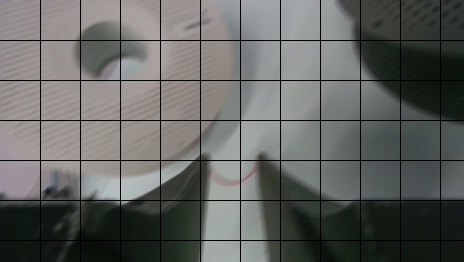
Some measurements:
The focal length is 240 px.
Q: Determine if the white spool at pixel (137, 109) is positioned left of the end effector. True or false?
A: True.
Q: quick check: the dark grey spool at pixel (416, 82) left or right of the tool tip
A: Right.
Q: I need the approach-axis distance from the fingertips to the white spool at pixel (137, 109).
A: 45 mm.
